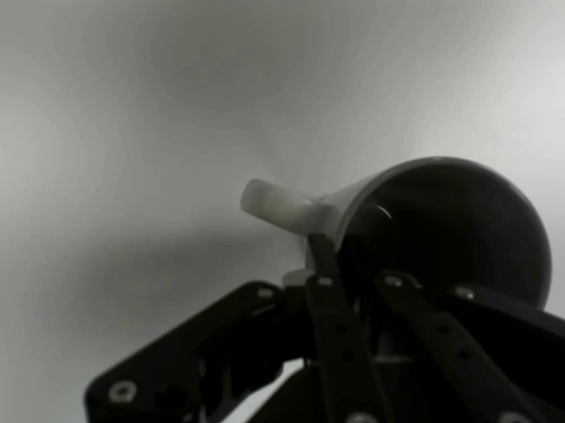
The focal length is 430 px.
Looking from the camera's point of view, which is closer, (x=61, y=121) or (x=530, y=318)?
(x=530, y=318)

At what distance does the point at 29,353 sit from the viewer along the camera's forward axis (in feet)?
0.87

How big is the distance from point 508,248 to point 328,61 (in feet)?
0.52

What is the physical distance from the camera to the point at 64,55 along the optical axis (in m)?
0.26

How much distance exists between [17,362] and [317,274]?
23.5 cm

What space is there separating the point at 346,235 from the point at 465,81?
0.18 m

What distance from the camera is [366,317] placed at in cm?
13.6

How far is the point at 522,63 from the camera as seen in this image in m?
0.29

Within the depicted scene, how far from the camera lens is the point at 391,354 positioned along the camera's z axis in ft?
0.38

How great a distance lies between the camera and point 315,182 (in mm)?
280

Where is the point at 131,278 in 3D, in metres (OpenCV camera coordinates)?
(-0.096, 0.043, 0.270)

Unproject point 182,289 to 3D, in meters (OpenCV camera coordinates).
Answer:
(-0.065, 0.050, 0.274)

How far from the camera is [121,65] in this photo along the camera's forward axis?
266 mm

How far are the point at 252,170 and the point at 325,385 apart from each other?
0.679 ft

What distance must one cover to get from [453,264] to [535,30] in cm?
18.3

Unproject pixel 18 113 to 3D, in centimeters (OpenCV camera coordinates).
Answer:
(-16.4, -6.1, 26.0)

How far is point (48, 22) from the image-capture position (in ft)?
0.85

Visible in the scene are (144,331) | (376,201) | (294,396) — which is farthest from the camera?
(144,331)

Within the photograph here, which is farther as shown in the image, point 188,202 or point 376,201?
point 188,202

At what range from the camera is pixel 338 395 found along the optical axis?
0.08 metres

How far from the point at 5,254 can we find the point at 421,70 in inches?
11.40

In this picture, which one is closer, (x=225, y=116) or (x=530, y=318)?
(x=530, y=318)

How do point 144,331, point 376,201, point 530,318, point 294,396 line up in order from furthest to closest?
point 144,331 → point 376,201 → point 530,318 → point 294,396
